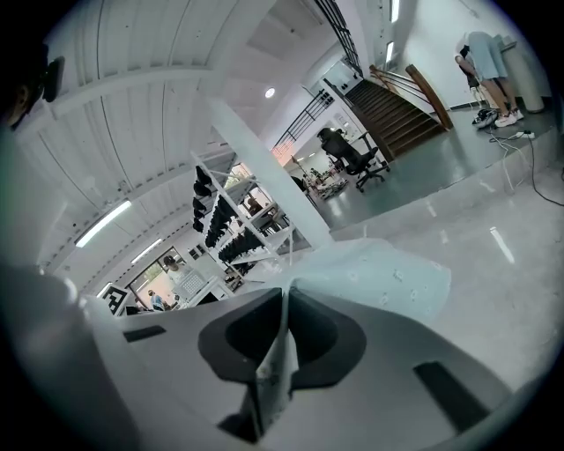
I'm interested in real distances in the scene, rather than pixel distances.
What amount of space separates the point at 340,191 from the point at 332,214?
112.5 centimetres

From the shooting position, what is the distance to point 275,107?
583.0 centimetres

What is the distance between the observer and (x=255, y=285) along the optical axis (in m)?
2.58

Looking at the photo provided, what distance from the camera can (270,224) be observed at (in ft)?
10.42

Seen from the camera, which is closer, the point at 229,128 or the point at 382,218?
the point at 382,218

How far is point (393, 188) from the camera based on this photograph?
51.82 inches

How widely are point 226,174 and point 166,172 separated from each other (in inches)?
74.05

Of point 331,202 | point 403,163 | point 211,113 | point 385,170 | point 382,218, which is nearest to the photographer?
point 382,218

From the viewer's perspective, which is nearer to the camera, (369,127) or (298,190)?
(298,190)

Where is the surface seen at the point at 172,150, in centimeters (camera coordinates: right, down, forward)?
(-194.4, -129.6, 172.1)

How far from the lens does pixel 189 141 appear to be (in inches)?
72.17

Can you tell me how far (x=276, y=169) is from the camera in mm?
1432

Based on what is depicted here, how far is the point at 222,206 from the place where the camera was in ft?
4.18

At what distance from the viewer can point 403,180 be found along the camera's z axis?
1265mm

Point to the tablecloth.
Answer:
(380, 278)

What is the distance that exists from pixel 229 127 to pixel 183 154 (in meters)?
1.46

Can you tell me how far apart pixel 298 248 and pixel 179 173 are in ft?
8.94

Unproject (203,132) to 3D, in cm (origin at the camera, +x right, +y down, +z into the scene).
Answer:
(-125.2, -141.9, 161.7)
